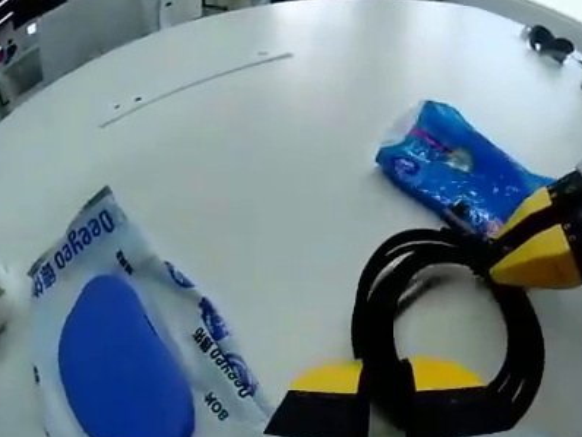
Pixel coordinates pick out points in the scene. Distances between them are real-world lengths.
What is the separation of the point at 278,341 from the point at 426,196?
0.131m

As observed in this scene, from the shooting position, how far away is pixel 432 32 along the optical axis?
0.565m

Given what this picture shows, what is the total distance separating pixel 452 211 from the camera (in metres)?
0.176

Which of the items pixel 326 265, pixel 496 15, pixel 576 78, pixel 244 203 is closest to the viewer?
pixel 326 265

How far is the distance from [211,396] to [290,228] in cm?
10.9

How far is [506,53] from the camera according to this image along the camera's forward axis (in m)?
0.512

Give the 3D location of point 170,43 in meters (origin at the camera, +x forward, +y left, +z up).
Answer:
(0.584, 0.300, 0.384)

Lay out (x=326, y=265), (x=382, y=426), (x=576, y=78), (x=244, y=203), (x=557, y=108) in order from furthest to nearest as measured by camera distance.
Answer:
(x=576, y=78), (x=557, y=108), (x=244, y=203), (x=326, y=265), (x=382, y=426)

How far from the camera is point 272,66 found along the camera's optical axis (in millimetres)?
394

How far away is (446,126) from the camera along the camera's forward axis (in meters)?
0.197

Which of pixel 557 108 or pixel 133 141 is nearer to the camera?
pixel 133 141

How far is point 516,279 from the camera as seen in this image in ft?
0.383

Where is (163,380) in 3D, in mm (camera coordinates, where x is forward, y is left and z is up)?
(125, 66, -74)

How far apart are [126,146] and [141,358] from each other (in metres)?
0.229

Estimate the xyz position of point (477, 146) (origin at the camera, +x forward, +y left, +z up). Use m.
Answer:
(0.190, -0.131, 0.054)

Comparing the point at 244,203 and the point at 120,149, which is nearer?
the point at 244,203

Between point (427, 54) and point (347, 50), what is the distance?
0.139m

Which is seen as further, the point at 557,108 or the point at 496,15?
the point at 496,15

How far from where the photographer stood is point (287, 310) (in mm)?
156

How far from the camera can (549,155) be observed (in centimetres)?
23.4

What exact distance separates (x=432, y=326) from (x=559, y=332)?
0.084 meters

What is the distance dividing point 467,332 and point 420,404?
8.7 cm

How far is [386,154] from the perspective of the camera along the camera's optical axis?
21.6 cm
